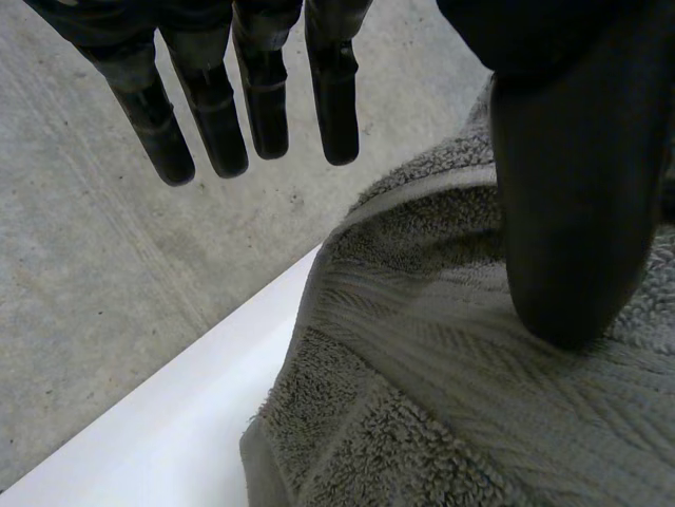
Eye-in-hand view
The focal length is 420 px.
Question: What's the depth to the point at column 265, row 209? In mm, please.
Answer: approx. 571 mm

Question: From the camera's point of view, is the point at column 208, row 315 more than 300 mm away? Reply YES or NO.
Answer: YES

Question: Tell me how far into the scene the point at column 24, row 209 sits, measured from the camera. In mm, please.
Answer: approx. 408 mm

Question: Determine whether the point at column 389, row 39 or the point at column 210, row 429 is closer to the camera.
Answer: the point at column 210, row 429

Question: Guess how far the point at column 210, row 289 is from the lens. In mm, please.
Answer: approx. 510 mm

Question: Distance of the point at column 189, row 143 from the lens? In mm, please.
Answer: approx. 518 mm

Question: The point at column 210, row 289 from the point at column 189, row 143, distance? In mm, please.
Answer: approx. 186 mm

